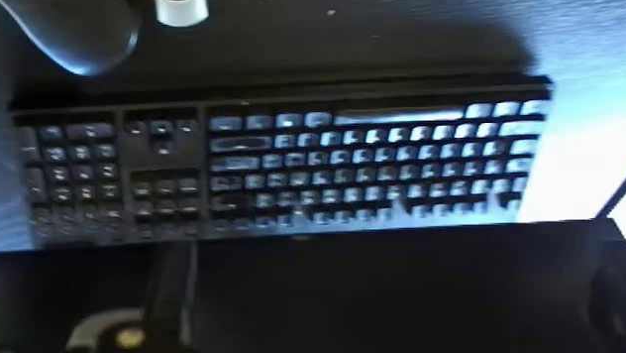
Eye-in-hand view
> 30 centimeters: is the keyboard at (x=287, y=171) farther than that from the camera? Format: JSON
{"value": true}
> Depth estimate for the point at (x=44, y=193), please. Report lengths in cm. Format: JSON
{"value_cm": 55.6}
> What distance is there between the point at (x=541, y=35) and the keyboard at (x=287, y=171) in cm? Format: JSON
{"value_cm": 23.2}
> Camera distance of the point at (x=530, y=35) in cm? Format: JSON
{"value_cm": 60.3}
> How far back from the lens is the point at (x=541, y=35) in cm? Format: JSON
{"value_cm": 60.5}
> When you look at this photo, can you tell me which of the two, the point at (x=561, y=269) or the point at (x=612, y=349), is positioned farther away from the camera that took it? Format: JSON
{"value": "point at (x=561, y=269)"}
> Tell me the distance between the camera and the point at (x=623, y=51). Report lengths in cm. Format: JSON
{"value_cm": 63.3}
